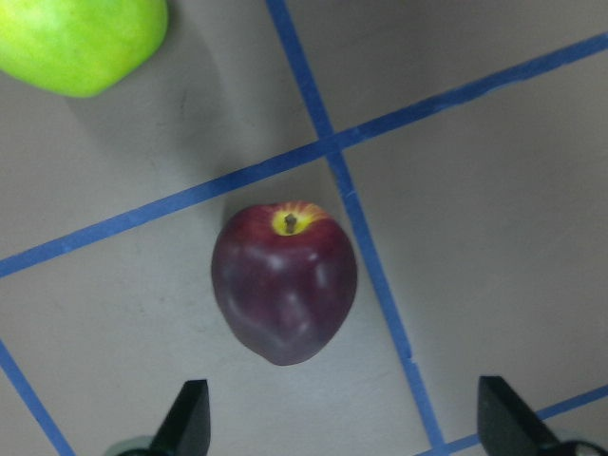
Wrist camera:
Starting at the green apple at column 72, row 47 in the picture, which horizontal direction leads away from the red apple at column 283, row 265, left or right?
left

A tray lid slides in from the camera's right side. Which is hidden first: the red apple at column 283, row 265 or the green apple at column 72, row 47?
the red apple

